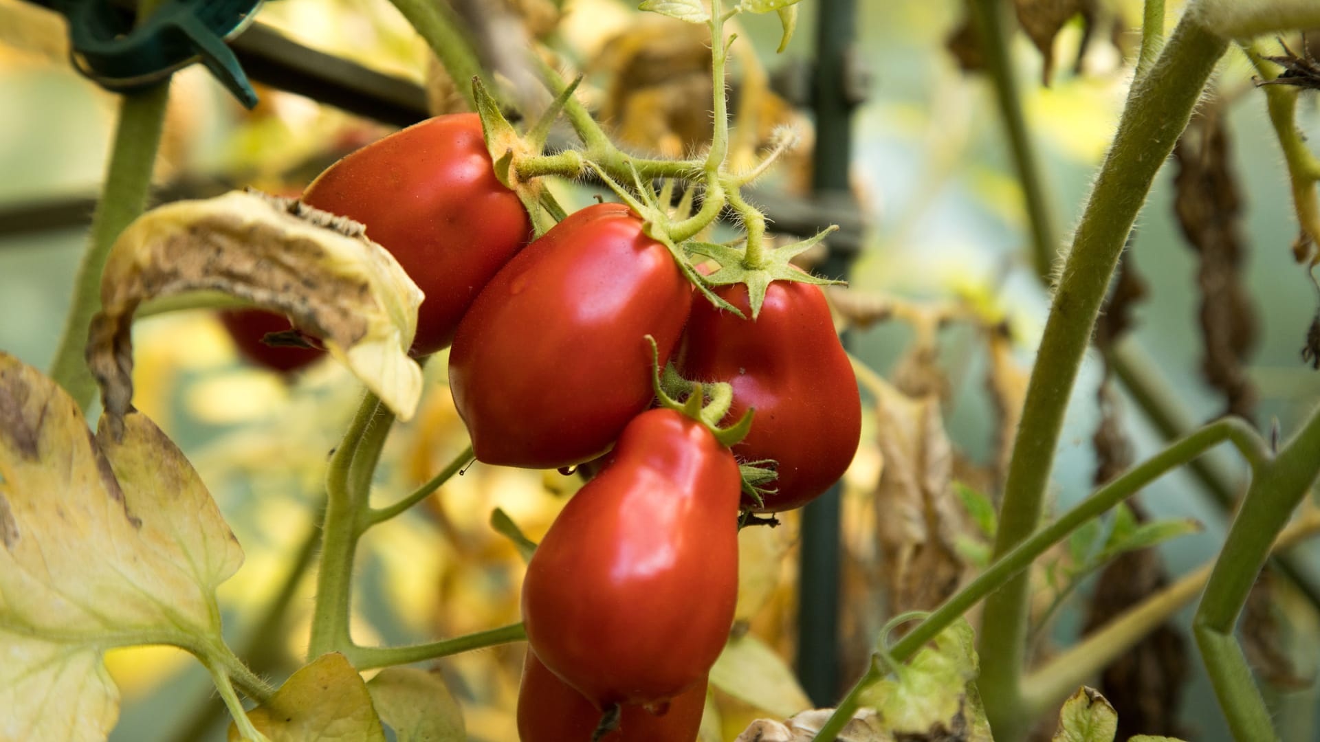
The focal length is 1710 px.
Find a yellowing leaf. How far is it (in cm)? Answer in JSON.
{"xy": [267, 279], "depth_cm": 35.7}
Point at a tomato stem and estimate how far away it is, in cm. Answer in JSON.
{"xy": [110, 227], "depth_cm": 47.2}
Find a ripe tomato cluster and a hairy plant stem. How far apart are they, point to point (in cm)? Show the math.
Ripe tomato cluster: pixel (605, 411), depth ≈ 38.0 cm
Hairy plant stem: pixel (1071, 334), depth ≈ 46.6 cm
Offset in the image plane ≈ 12.6 cm
Depth offset = 46.6 - 38.0 = 8.6 cm
Total distance = sqrt(offset in the image plane^2 + depth offset^2) = sqrt(12.6^2 + 8.6^2) = 15.3 cm
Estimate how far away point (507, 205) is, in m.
0.405
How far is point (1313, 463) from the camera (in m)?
0.431
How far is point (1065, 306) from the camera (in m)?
0.462
